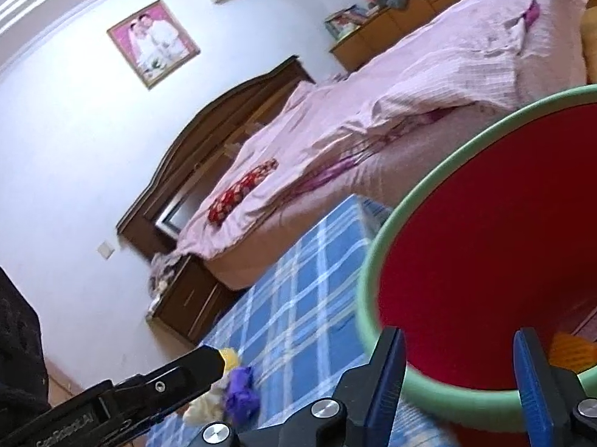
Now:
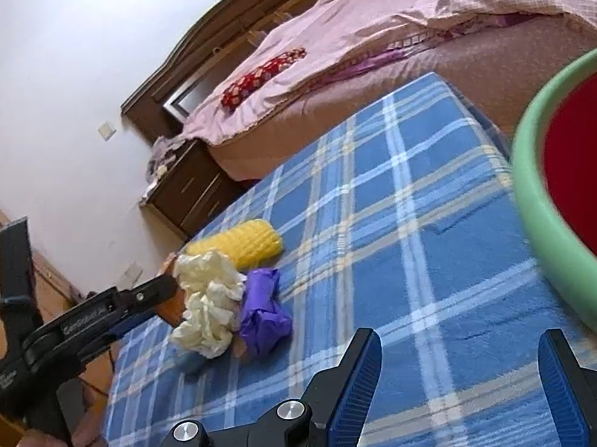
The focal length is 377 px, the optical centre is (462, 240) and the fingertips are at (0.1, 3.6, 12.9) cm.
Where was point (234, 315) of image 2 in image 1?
[222, 398]
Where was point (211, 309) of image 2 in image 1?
[207, 396]
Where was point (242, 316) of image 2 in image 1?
[227, 398]
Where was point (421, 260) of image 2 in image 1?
[326, 351]
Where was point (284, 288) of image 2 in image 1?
[256, 378]
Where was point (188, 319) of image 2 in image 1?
[193, 404]
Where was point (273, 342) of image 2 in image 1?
[248, 413]
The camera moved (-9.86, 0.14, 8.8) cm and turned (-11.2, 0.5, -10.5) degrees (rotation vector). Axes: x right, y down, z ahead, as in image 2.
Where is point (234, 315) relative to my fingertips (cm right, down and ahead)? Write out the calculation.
In image 1: (222, 398)
Lens distortion: too large to triangulate
Estimated depth ≈ 19.9 cm
Right of the camera ≈ -14.1 cm
Down from the camera ≈ 4.7 cm
Offset = (right, down, depth) - fingertips = (-14.1, 4.7, 19.9) - (0.1, 3.6, 12.9) = (-14.2, 1.1, 7.0) cm
If I closed now, would that point be between the fingertips? no
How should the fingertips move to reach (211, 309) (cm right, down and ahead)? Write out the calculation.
In image 1: (207, 396)
Lens distortion: too large to triangulate
Estimated depth ≈ 19.1 cm
Right of the camera ≈ -15.5 cm
Down from the camera ≈ 4.3 cm
Offset = (right, down, depth) - fingertips = (-15.5, 4.3, 19.1) - (0.1, 3.6, 12.9) = (-15.6, 0.7, 6.2) cm
If I closed now, would that point be between the fingertips? no
